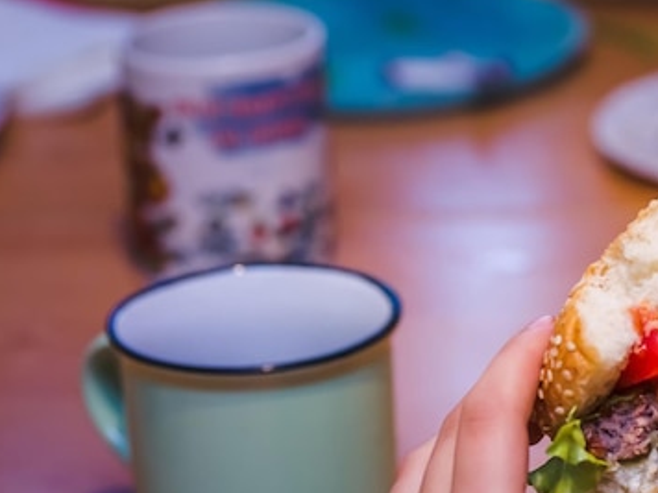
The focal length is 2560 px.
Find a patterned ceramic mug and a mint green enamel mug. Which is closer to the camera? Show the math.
Patterned ceramic mug: pixel (226, 137), depth ≈ 87.4 cm
Mint green enamel mug: pixel (252, 434), depth ≈ 66.6 cm
Compare the depths: 66.6 < 87.4
Closer: mint green enamel mug
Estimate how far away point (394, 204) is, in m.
0.991
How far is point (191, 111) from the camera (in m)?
0.871
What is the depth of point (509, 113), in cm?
109.6
